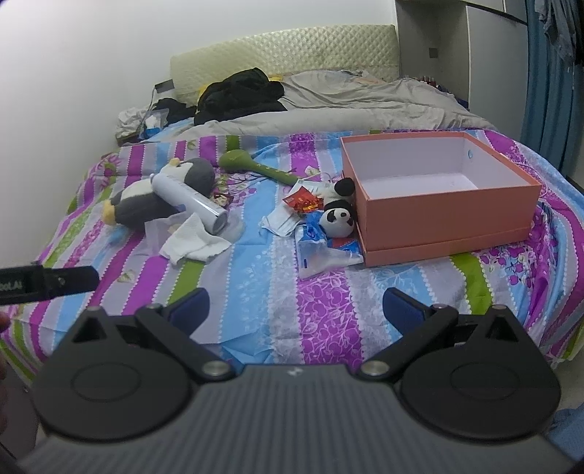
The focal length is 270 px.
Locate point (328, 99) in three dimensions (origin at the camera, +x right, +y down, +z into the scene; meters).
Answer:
(0.146, -0.561, 1.127)

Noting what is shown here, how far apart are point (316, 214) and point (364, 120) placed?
20.27 inches

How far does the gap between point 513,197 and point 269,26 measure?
2088 millimetres

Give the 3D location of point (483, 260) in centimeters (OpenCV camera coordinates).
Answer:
(30.7, 5.9, 36.5)

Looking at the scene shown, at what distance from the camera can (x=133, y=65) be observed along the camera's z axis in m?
1.706

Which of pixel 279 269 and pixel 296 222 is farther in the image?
pixel 296 222

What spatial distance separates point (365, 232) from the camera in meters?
0.388

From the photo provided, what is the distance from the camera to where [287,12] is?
5.352 ft

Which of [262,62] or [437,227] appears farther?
[262,62]

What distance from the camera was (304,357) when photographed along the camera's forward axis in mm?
309

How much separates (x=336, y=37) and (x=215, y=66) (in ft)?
3.120

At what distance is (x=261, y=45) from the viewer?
1728mm

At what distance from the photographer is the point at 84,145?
4.423 ft

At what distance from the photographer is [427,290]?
347 mm

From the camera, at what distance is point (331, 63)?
5.908ft

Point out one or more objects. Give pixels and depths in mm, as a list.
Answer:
- white spray can (189, 198): 550 mm
- white cloth (192, 241): 514 mm
- small panda plush (339, 217): 431 mm
- open pink box (445, 211): 356 mm
- green stick toy (254, 165): 747 mm

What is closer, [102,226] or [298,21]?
[102,226]

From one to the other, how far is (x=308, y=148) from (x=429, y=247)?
53.2cm
